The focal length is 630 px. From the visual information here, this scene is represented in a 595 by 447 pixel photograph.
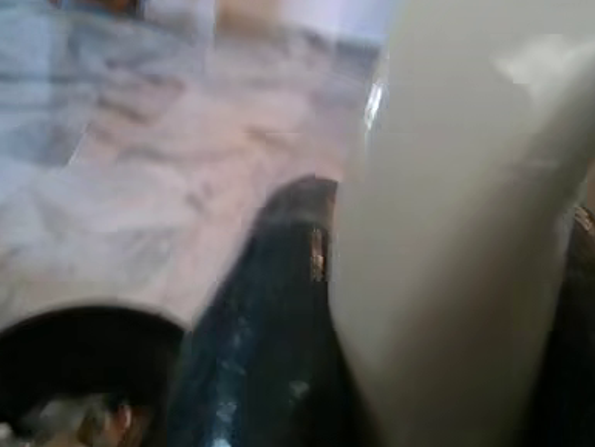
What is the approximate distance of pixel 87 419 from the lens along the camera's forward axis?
0.81 metres

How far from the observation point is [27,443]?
29.92 inches

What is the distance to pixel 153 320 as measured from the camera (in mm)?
796

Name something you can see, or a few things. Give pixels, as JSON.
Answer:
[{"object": "white dustpan handle", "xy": [484, 225]}]

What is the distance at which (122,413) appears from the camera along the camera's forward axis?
0.82 metres

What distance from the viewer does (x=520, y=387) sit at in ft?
0.20
